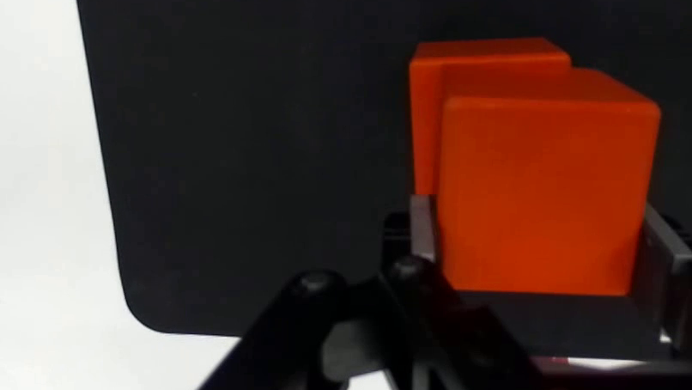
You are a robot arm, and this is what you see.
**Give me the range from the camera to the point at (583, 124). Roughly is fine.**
14 centimetres.

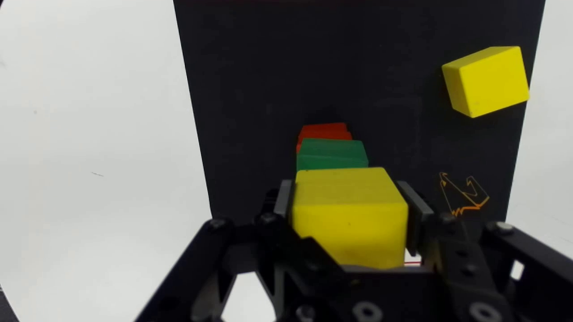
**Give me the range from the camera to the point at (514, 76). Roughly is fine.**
29 centimetres.

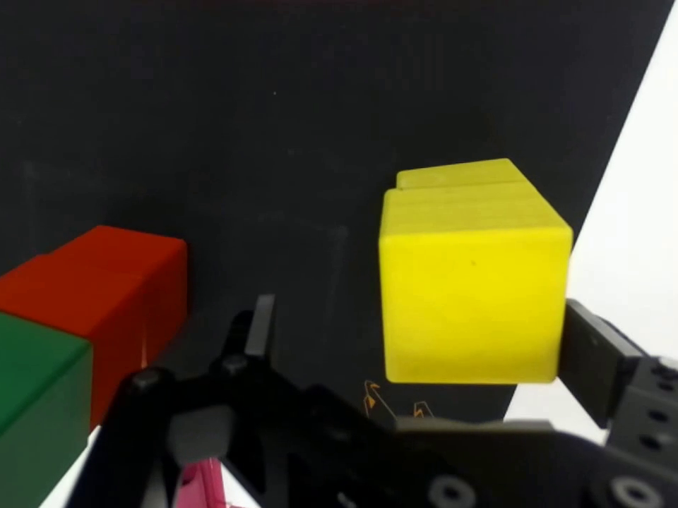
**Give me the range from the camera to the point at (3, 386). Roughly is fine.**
14 centimetres.

